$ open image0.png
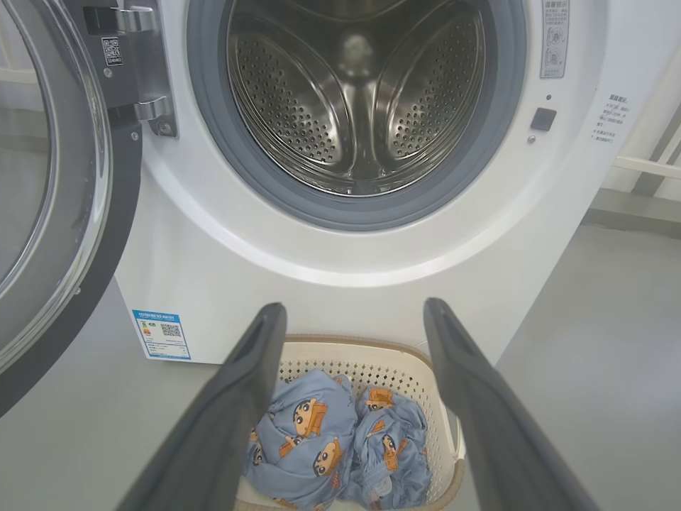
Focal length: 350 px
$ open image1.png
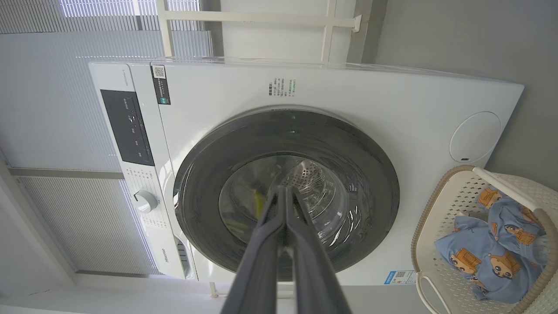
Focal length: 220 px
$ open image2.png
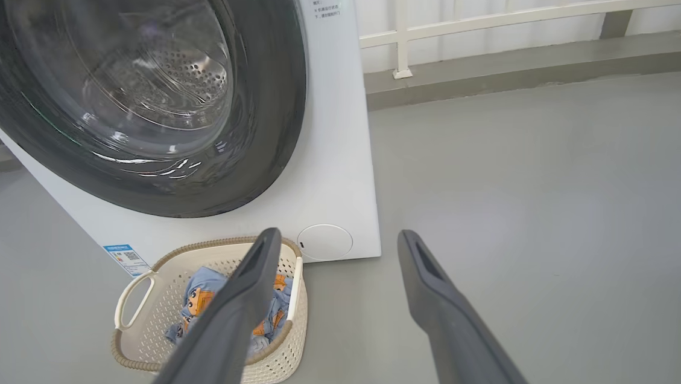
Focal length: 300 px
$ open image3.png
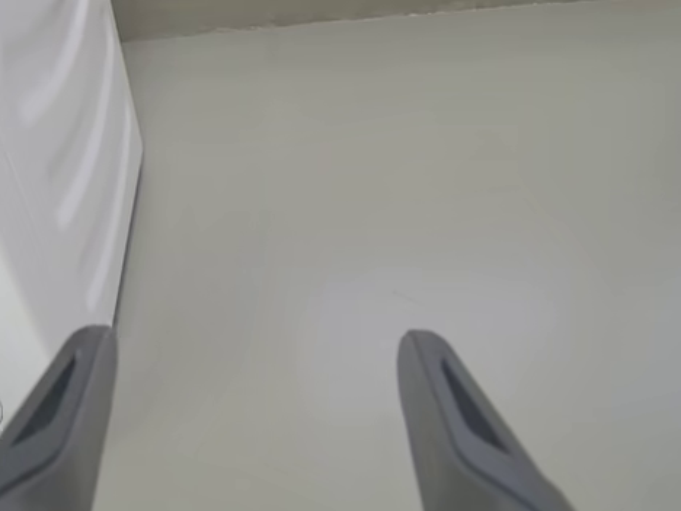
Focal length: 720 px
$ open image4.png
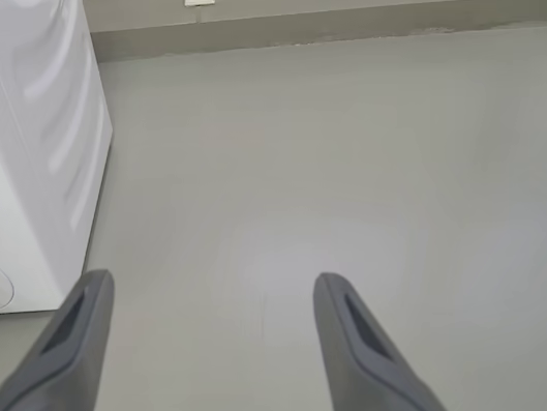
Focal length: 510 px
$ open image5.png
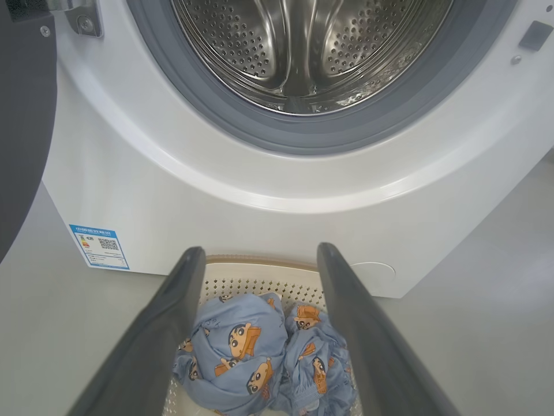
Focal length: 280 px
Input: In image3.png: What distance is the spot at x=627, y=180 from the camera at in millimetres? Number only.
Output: 776
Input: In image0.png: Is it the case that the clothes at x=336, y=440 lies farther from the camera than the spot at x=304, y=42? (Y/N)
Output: N
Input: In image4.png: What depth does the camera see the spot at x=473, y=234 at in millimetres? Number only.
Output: 688
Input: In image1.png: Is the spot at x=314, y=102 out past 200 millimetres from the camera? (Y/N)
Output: Y
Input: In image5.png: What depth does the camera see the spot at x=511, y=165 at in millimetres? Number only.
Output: 326
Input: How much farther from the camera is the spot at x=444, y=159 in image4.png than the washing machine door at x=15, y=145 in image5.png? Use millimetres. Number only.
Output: 617
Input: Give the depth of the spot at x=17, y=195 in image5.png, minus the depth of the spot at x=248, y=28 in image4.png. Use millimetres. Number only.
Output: -906
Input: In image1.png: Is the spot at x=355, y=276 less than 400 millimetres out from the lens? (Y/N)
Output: N
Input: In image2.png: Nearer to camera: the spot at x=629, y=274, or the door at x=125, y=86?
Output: door at x=125, y=86
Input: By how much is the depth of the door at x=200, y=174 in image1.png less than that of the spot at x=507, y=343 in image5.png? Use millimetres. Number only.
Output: 146
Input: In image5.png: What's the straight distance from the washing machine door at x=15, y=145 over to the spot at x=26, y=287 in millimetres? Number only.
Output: 372
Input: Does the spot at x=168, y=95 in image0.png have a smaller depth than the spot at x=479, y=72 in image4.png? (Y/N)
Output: Y
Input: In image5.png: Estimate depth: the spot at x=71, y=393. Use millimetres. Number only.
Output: 364
